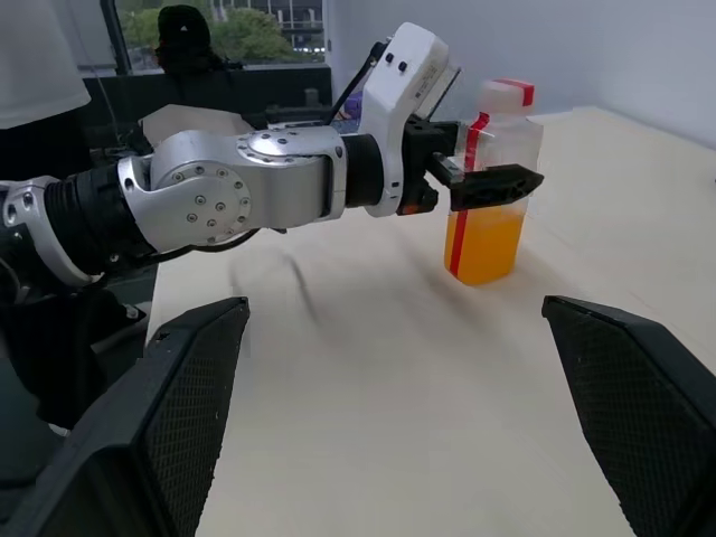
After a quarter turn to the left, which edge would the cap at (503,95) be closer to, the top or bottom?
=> Top.
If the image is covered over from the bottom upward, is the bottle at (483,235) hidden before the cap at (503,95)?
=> Yes.
